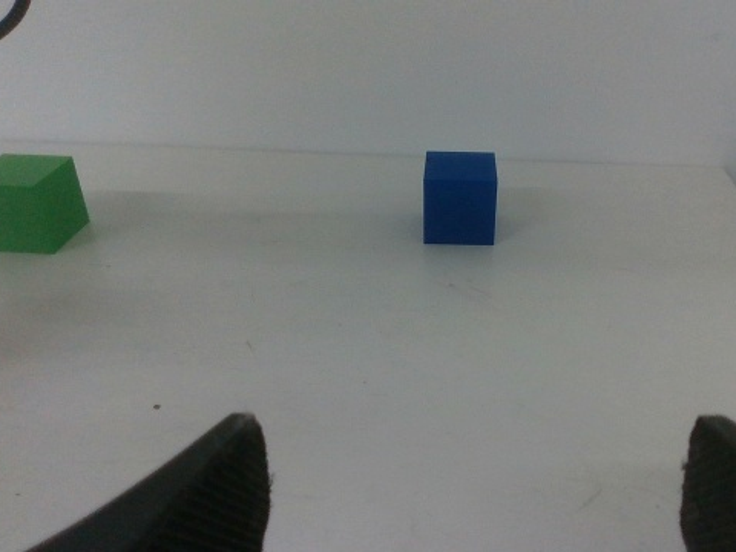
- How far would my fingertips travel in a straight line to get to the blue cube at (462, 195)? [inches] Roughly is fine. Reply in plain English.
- Looks like 14 inches.
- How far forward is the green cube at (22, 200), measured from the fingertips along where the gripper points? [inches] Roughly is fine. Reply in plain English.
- Around 13 inches to go.
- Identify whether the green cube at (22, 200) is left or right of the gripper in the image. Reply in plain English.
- Pretty sure it's left.
